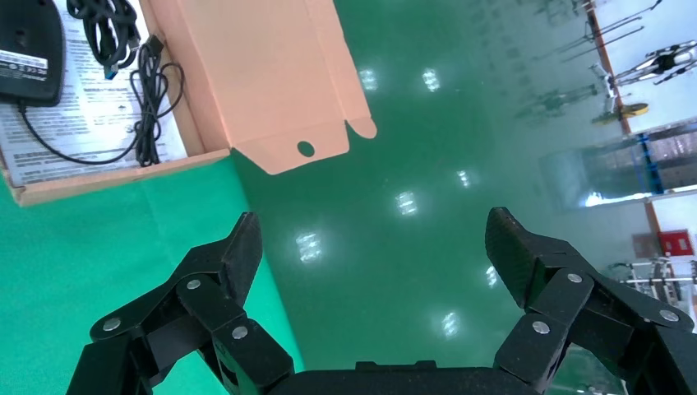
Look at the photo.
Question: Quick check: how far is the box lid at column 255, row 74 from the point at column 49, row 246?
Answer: approx. 268 mm

